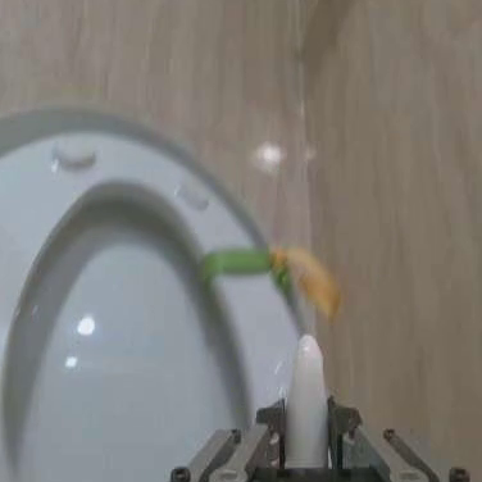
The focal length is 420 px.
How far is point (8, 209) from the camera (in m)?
0.366
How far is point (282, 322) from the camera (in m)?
0.471
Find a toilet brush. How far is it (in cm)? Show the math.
Position in the image: (307, 399)
Edges: (287, 401), (326, 402)
Size in pixels = sqrt((326 - 287)**2 + (402 - 401)**2) = 39 px
True size ~ 1.8 cm
Depth = focal length * true size / size in pixels = 420 * 1.8 / 39 = 19.4 cm
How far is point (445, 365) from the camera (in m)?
0.673
